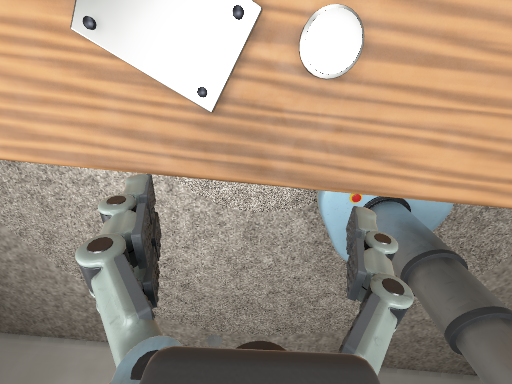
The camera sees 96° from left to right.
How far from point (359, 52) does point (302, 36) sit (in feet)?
0.21

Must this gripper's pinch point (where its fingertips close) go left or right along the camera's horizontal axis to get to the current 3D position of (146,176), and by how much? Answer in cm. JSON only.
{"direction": "left", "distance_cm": 5.9}

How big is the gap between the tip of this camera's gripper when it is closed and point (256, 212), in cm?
107.3

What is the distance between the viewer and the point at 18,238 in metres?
1.34

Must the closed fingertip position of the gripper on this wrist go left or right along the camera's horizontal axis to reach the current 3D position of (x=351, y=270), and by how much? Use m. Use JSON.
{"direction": "right", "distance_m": 0.046}

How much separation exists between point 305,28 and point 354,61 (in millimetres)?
63

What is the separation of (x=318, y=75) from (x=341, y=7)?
0.206 feet

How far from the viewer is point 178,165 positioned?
318mm

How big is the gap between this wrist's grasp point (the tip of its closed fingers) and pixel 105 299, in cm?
9.0

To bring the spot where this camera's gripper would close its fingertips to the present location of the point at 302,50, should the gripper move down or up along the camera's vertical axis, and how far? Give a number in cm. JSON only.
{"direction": "up", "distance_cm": 16.4}

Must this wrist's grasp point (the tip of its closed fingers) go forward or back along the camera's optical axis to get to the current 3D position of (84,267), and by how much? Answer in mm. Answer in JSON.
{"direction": "back", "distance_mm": 69}

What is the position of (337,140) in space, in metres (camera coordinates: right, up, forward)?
(0.104, 0.065, 0.296)

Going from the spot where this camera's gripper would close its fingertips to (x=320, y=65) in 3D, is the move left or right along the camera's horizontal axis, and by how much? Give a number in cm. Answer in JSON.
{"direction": "right", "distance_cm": 7.0}

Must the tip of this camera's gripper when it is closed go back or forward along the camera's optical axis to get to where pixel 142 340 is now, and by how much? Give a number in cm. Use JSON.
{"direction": "back", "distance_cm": 8.6}

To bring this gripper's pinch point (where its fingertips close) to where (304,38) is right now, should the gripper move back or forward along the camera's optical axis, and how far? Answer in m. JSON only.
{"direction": "forward", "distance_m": 0.099}

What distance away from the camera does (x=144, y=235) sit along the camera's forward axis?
0.297 ft

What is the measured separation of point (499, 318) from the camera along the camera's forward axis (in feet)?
1.50

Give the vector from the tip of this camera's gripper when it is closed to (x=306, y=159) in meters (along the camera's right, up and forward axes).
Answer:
(0.068, 0.056, 0.163)

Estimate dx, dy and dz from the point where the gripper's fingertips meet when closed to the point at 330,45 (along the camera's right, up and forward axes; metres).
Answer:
(0.078, 0.164, 0.096)

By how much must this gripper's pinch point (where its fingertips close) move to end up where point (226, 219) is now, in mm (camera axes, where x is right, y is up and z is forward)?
(-156, -134, 1094)
